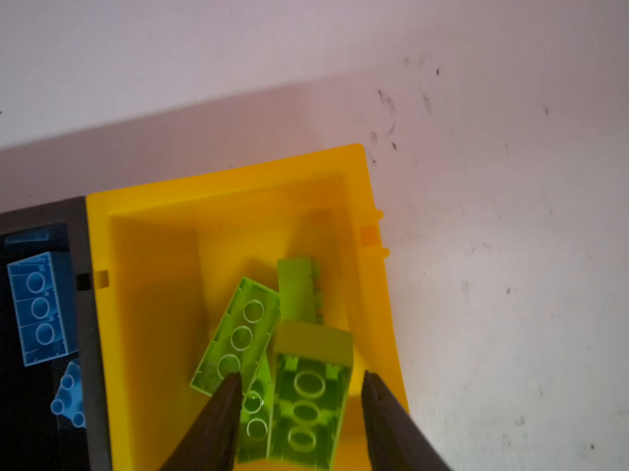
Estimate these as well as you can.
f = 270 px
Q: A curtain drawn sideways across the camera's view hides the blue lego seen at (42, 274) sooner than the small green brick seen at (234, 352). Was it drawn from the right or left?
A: left
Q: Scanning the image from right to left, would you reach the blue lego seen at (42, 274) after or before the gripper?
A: after
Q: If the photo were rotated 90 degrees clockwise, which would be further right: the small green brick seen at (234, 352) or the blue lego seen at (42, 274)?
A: the blue lego
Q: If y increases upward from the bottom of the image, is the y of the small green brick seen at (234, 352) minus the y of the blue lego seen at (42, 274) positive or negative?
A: negative
